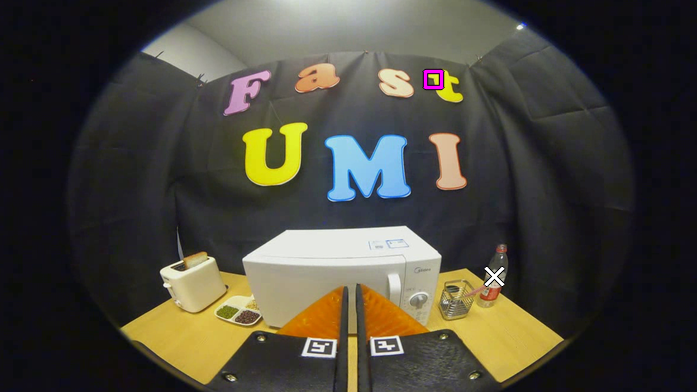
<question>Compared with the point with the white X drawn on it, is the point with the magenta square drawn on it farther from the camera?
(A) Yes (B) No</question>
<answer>(A) Yes</answer>
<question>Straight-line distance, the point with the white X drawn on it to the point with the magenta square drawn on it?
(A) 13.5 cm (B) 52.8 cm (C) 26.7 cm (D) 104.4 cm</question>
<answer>(D) 104.4 cm</answer>
